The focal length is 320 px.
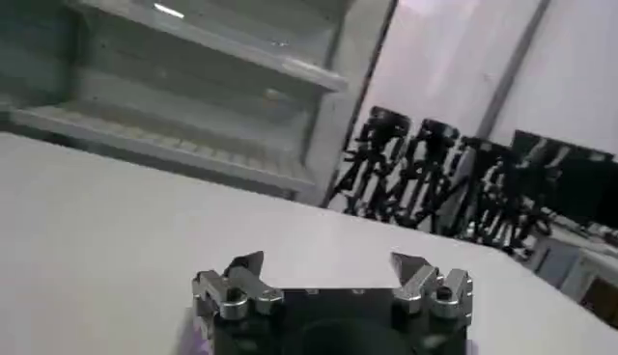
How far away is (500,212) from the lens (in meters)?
1.493

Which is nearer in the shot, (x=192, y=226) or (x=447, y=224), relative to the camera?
(x=192, y=226)

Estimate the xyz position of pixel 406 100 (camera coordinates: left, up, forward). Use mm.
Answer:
(-516, 434, 1708)

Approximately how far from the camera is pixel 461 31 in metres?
1.671

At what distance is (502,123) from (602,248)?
0.822m

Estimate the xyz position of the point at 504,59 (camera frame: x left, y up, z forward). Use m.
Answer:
(-1.104, 0.694, 1.792)

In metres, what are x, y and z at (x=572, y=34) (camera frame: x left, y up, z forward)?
(-1.510, 0.849, 1.823)

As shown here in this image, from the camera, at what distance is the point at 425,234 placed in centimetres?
78.8

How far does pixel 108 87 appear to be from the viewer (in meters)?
1.217

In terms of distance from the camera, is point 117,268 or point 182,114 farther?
point 182,114

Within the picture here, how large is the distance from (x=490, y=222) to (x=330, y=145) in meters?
0.932

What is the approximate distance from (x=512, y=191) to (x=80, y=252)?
1.677 m

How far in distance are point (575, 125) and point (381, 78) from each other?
1429 millimetres

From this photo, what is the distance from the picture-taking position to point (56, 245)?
341 mm

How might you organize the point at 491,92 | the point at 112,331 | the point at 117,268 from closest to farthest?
the point at 112,331 < the point at 117,268 < the point at 491,92

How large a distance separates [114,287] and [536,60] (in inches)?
89.81

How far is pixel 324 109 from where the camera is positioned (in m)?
1.298

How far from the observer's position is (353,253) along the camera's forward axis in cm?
56.1

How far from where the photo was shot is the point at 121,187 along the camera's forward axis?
514mm

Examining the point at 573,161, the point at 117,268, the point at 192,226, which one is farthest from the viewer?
the point at 573,161

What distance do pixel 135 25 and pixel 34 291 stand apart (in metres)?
1.194

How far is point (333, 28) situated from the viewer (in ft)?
4.426

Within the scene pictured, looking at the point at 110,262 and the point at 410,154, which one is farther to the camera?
the point at 410,154
